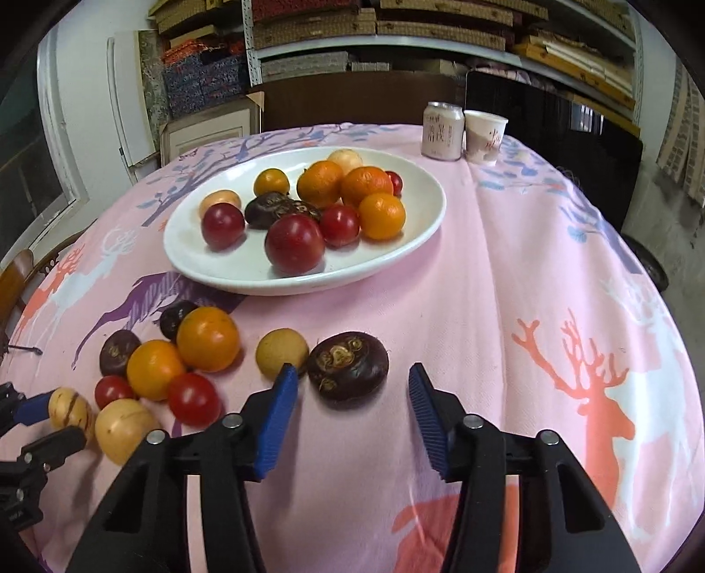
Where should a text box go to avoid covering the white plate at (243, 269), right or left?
right
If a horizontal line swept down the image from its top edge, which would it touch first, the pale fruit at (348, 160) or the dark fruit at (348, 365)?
the pale fruit
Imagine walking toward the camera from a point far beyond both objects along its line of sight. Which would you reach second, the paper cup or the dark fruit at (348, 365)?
the dark fruit
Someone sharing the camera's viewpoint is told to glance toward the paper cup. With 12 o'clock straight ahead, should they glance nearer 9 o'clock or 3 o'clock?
3 o'clock
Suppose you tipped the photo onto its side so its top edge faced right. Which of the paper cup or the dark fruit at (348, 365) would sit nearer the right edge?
the paper cup
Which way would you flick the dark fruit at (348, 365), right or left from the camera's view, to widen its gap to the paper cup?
left
